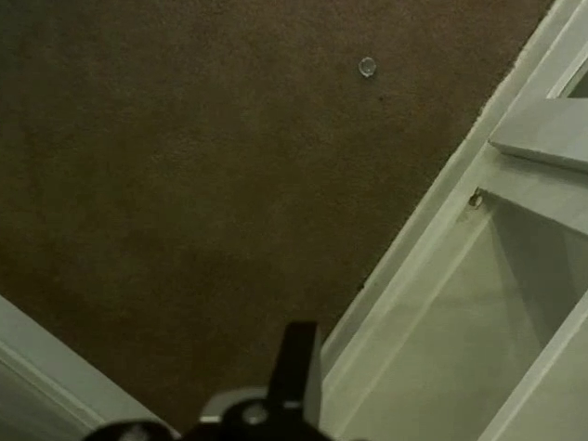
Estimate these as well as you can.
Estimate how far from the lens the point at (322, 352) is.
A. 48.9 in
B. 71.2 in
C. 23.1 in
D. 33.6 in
D. 33.6 in
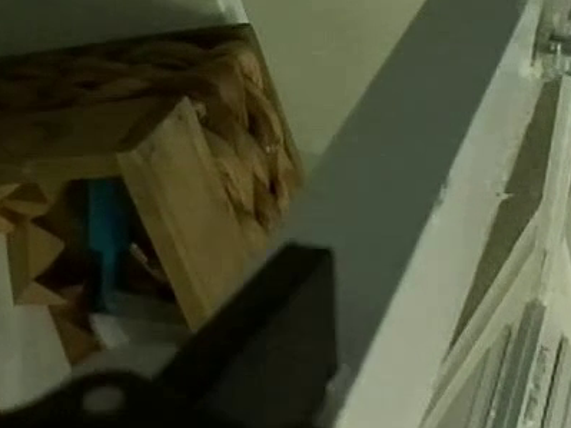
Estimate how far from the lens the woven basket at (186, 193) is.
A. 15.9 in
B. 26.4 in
A. 15.9 in
